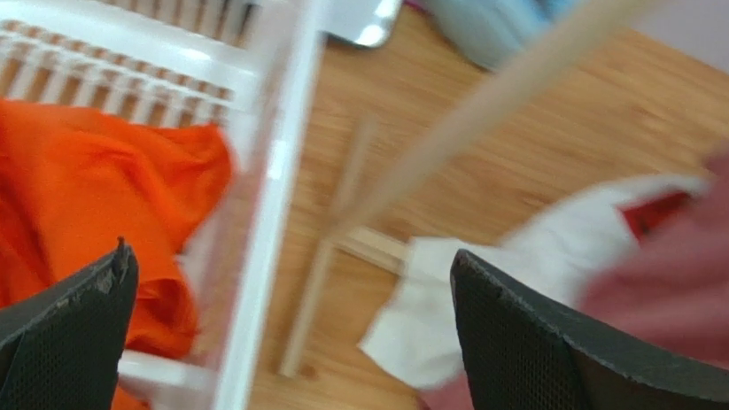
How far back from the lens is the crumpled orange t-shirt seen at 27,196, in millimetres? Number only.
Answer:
329
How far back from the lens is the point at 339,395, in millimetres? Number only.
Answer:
499
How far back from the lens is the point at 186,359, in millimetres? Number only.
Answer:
397
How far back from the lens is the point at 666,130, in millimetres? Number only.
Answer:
821
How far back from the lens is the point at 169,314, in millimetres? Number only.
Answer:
360
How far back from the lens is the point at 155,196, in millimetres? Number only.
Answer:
368
